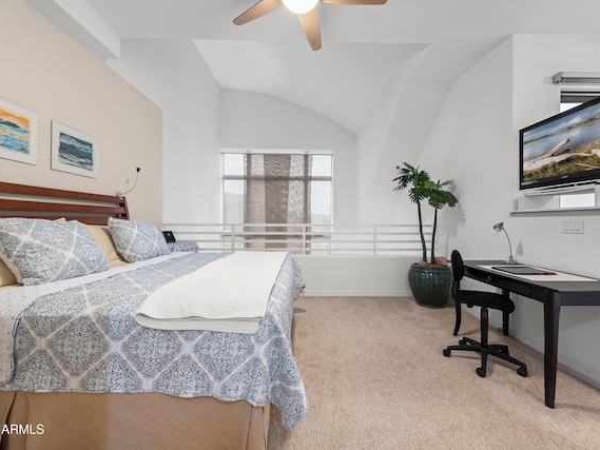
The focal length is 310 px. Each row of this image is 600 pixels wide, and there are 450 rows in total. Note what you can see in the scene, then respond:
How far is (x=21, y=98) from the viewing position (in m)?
2.18

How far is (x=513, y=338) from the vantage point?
271 cm

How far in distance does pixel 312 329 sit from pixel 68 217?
229 centimetres

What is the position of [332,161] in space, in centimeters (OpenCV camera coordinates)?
(77, -148, 726)

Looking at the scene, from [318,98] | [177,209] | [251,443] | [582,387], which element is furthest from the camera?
[318,98]

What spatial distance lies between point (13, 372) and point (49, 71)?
2218 mm

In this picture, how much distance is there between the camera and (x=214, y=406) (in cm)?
128

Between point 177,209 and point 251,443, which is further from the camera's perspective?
point 177,209

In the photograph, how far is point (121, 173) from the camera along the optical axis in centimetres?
334

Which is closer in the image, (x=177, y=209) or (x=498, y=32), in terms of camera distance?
(x=498, y=32)

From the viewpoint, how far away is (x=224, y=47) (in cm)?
541

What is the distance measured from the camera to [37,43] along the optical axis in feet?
7.54

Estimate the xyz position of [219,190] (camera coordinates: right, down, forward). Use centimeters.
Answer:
(-185, -81, 725)

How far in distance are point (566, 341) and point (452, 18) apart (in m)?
2.76

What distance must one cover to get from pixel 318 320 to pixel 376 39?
9.39 feet

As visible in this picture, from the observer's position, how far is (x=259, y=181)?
7328 millimetres

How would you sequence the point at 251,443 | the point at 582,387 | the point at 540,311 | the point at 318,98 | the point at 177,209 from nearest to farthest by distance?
the point at 251,443
the point at 582,387
the point at 540,311
the point at 177,209
the point at 318,98

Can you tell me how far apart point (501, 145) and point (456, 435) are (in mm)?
2594

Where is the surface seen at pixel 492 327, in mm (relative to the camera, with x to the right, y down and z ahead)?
(1896, 1004, 3018)

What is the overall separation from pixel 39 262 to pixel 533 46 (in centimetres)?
415

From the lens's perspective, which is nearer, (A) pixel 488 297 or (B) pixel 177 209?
(A) pixel 488 297

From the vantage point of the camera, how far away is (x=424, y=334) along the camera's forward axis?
281cm

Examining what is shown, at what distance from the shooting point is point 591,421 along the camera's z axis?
162 centimetres
